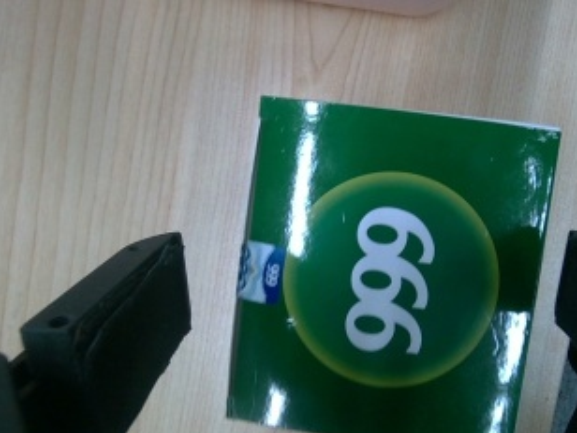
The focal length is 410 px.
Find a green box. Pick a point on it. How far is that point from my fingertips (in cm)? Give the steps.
Where the fingertips would meet: pixel (366, 248), depth ≈ 11.2 cm
Green box: pixel (399, 195), depth ≈ 10.1 cm
Forward = object depth - fingertip depth = 10.1 - 11.2 = -1.1 cm
Right of the fingertips ≈ 0.7 cm
Down from the fingertips ≈ -1.4 cm
Distance = √(forward² + right² + down²) = √((-1.1)² + 0.7² + (-1.4)²) = 1.9 cm
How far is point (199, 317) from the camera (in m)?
0.182
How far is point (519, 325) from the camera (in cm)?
10.0
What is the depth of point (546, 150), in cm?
9.8
